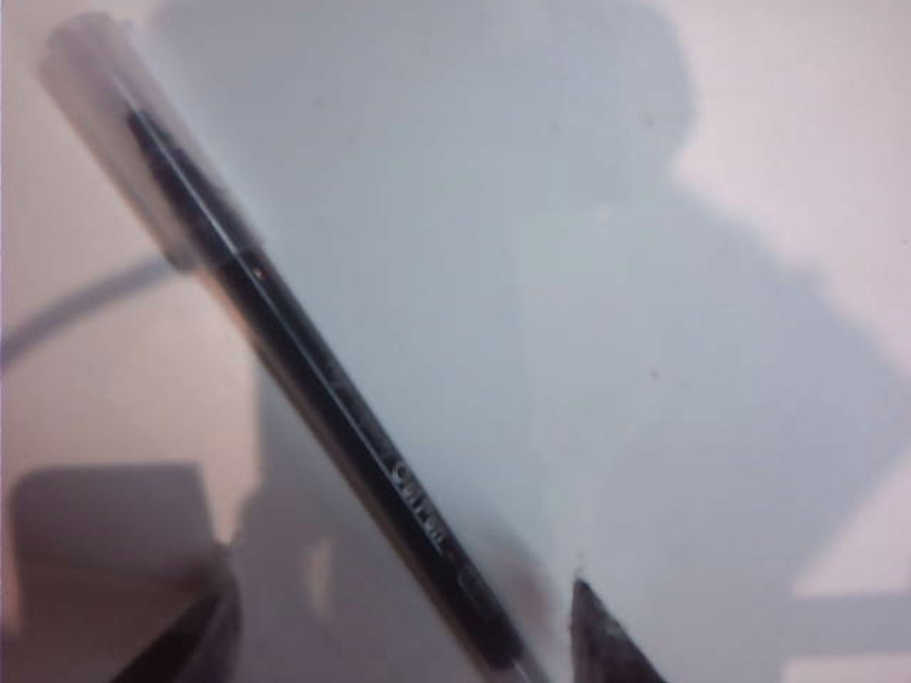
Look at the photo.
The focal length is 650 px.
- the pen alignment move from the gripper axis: Left 4 centimeters, then up 6 centimeters
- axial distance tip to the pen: 3 centimeters
